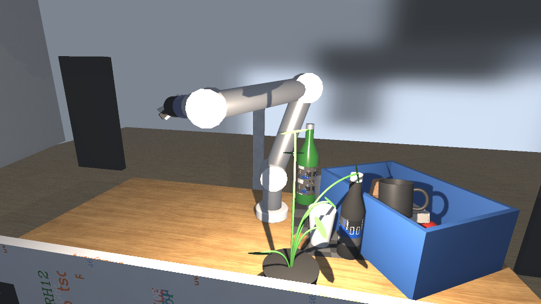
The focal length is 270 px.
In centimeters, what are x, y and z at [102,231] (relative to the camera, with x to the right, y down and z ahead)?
(-51.0, 24.1, 80.4)

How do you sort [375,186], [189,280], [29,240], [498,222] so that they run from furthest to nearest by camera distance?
1. [375,186]
2. [498,222]
3. [29,240]
4. [189,280]

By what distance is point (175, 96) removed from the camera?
0.696 metres

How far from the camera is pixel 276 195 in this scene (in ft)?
2.843

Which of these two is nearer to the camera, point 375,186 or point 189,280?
point 189,280

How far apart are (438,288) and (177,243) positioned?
660 millimetres

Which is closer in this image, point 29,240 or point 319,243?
point 29,240

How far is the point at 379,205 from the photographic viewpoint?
0.643 meters

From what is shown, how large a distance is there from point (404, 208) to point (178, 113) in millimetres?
622

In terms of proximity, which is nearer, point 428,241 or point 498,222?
point 428,241

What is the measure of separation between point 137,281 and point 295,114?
56.6 centimetres

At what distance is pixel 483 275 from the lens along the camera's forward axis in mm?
650

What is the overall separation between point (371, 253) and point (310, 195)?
0.336m

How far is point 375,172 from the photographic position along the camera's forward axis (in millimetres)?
959

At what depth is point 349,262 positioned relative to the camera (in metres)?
0.693

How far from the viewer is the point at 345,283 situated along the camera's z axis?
62.1cm

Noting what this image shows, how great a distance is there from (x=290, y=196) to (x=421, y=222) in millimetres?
477

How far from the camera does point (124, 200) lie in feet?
3.285

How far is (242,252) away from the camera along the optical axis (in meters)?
0.722

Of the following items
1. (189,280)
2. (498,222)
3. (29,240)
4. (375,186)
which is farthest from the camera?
(375,186)

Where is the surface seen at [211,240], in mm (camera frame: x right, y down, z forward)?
(-172, 258, 768)

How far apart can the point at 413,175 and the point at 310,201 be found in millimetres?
360

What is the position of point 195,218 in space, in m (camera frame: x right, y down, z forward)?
(-0.250, 0.222, 0.890)
